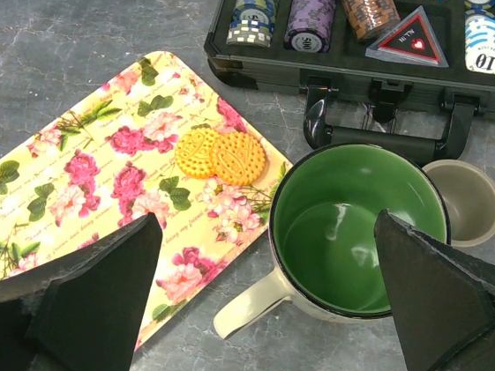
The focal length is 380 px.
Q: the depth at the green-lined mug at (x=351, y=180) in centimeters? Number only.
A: 27.7
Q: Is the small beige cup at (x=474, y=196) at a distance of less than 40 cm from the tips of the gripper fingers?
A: Yep.
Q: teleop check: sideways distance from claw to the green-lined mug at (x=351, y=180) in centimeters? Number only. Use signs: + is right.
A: 6.0
